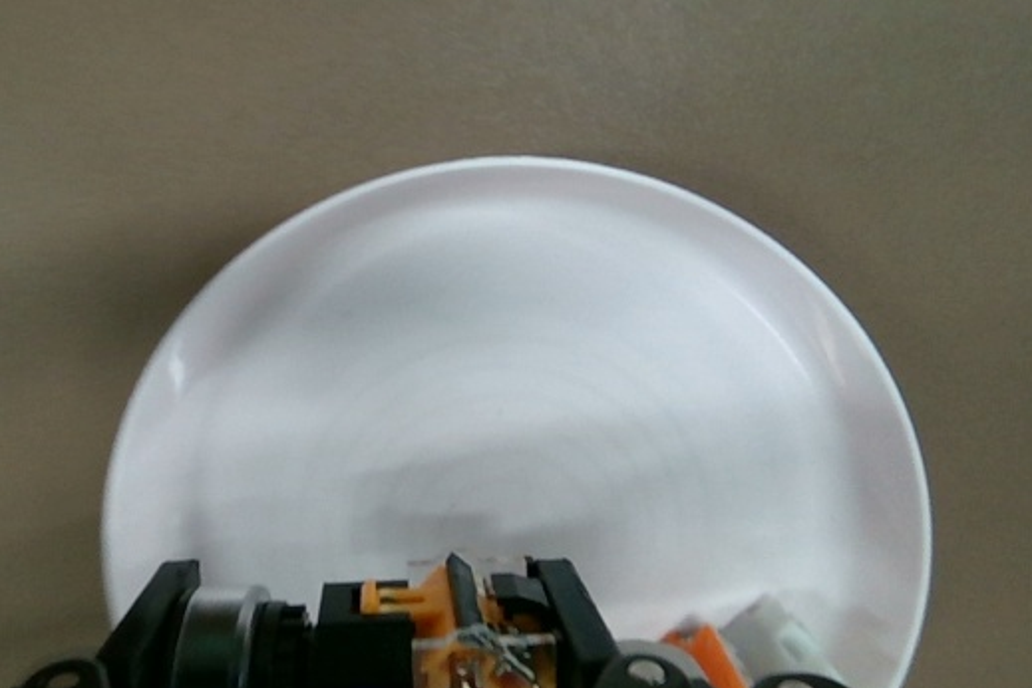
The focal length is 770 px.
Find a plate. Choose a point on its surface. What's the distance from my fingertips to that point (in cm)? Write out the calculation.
Where the fingertips would meet: at (366, 587), depth ≈ 16.4 cm
Plate: at (482, 354), depth ≈ 18.3 cm
Ahead = object depth - fingertip depth = 18.3 - 16.4 = 1.9 cm
Right of the fingertips ≈ 2.6 cm
Down from the fingertips ≈ -4.8 cm
Straight-line distance = √(ahead² + right² + down²) = √(1.9² + 2.6² + (-4.8)²) = 5.8 cm
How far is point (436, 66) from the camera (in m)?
0.173
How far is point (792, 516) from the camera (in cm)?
18.7
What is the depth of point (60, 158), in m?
0.180
